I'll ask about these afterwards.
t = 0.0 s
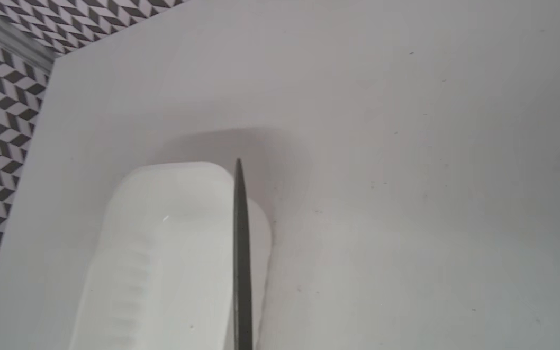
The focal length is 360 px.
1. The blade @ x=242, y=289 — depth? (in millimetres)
Around 80 mm
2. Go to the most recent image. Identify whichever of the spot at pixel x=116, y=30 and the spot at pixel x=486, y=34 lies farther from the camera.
The spot at pixel x=116, y=30
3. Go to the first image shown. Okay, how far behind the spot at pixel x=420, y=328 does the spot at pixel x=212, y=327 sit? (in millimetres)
Around 47 mm
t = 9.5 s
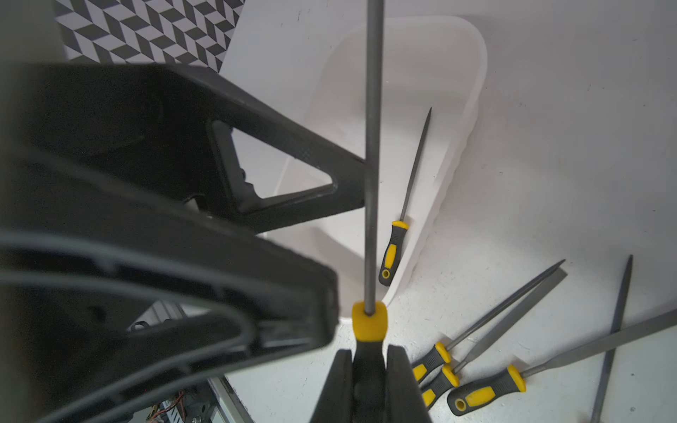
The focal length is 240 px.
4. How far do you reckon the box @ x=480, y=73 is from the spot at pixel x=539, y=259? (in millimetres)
Around 139 mm
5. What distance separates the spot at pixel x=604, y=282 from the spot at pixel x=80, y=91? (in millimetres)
Around 281 mm
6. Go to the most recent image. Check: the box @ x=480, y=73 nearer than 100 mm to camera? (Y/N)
N
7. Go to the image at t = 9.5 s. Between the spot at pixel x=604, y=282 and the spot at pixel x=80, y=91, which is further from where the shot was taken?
The spot at pixel x=604, y=282
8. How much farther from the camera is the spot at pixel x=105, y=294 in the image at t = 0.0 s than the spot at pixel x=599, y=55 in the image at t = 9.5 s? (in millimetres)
130 mm
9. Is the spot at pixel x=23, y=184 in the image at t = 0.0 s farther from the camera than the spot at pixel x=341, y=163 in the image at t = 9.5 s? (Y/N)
Y
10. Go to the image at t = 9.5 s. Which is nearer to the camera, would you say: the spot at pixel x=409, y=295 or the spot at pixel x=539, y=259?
The spot at pixel x=539, y=259
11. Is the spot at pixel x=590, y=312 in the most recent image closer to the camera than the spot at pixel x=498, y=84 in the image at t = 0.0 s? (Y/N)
Y
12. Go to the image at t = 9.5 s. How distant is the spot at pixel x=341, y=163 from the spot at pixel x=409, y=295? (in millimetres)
Around 180 mm
